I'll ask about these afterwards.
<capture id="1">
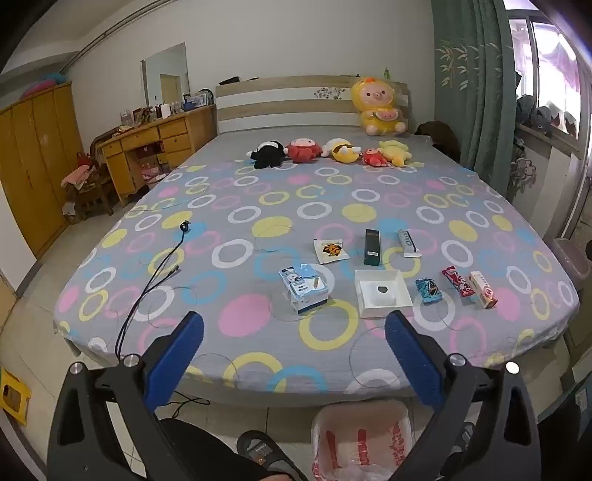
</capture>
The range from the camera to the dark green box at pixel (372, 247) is 504 mm.
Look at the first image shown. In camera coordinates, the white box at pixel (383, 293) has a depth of 391 mm.
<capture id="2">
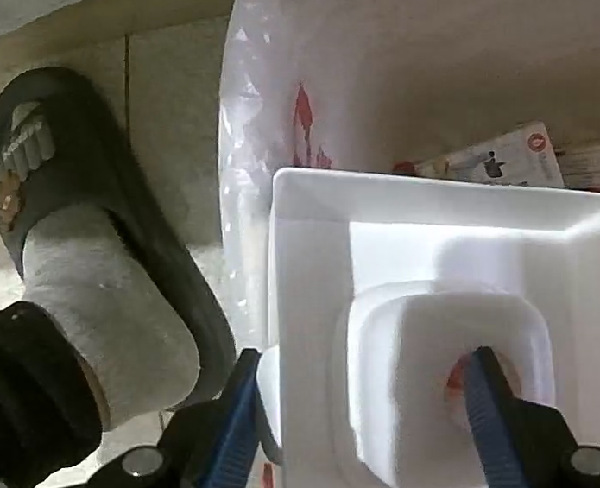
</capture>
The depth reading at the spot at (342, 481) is 112 mm.
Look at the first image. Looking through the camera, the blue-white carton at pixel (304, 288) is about 390 mm away.
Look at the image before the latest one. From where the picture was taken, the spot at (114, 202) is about 1950 mm away.
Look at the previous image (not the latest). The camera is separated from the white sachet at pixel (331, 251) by 512 mm.
